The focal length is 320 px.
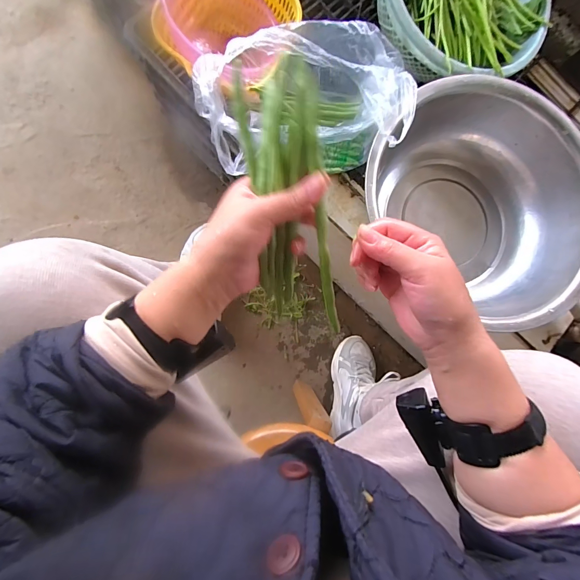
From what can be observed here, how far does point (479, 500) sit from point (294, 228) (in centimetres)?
27.5

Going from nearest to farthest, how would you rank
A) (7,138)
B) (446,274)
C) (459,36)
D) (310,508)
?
(310,508) → (446,274) → (459,36) → (7,138)

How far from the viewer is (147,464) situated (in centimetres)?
29.4

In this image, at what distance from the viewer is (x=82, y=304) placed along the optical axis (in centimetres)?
29.8

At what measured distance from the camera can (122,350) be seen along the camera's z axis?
24.3cm

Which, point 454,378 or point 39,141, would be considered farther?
point 39,141

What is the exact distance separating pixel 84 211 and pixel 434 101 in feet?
2.523

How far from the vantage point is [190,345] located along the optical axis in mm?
273

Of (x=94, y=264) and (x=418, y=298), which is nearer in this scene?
(x=418, y=298)

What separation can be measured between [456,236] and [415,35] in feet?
1.035

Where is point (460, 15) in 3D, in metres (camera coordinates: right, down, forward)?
(0.261, -0.420, 0.489)

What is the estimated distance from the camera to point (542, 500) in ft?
0.764

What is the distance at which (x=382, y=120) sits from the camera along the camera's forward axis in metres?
0.431

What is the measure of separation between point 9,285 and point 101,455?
0.538ft

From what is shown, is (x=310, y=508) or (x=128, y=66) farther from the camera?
(x=128, y=66)

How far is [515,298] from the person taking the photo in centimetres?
51.2

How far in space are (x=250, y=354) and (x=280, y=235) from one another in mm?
542

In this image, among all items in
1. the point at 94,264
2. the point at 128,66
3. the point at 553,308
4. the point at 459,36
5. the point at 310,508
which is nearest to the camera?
the point at 310,508

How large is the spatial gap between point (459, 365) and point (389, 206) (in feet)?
1.239

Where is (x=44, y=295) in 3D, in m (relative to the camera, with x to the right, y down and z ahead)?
(-0.215, 0.005, 0.279)

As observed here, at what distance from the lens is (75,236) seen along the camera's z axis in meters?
0.740

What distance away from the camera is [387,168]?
1.763ft

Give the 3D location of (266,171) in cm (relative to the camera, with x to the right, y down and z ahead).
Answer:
(-1.9, -9.8, 26.3)
